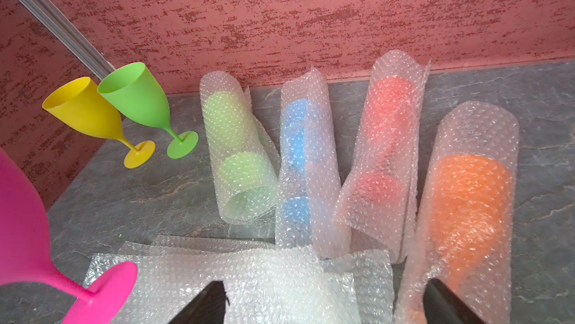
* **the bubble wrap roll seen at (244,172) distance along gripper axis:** 23.7 centimeters.
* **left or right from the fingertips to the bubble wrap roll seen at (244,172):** Left.
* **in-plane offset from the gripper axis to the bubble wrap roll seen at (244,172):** Left: 11.3 centimeters, down: 7.7 centimeters.
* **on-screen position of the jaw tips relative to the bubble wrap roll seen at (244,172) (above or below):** Below.
